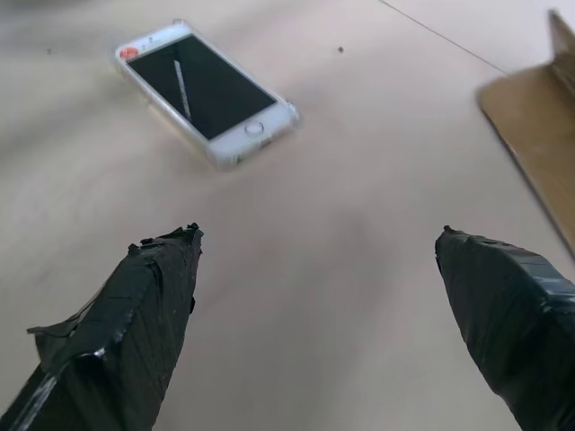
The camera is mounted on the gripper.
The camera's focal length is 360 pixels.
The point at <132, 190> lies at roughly 17.6 centimeters from the camera.
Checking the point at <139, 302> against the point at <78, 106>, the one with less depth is the point at <139, 302>.
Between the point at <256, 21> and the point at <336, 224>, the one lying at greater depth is the point at <256, 21>.
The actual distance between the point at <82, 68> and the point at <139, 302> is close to 22.0 centimeters.
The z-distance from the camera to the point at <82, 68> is 22.3 centimeters.
